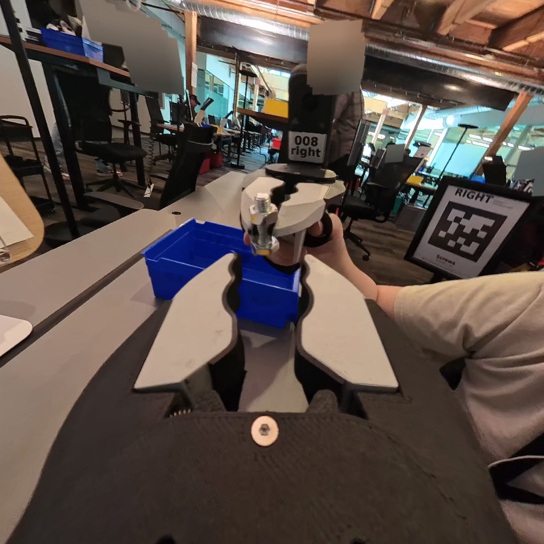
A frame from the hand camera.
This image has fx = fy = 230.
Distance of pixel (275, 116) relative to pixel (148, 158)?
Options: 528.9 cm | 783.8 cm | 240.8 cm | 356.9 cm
356.9 cm
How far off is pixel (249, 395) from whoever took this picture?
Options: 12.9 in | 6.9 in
12.9 in
